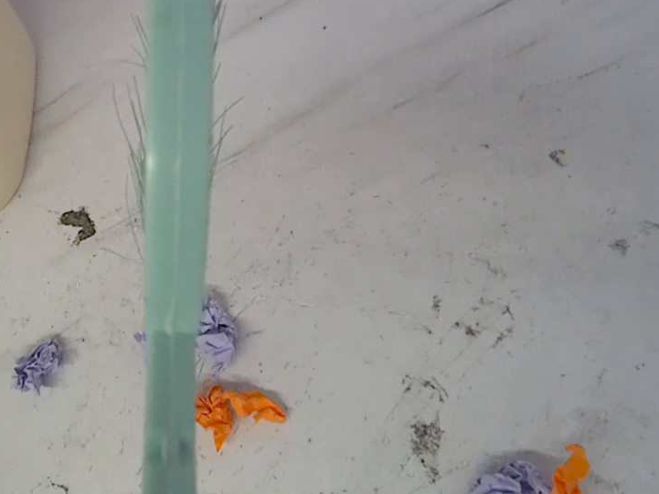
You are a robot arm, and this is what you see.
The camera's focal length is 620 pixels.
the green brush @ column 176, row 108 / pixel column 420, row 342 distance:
30 centimetres.
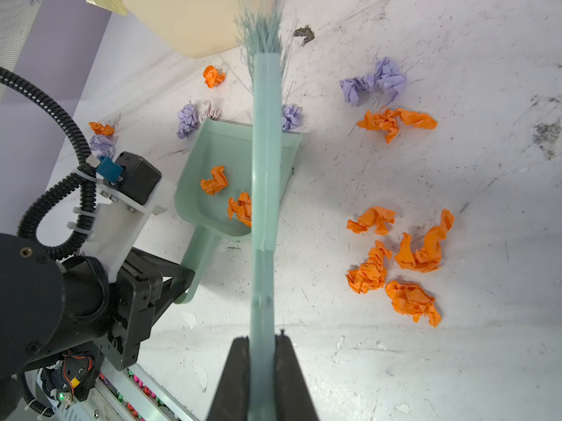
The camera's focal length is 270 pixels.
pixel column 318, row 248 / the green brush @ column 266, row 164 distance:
19 centimetres.
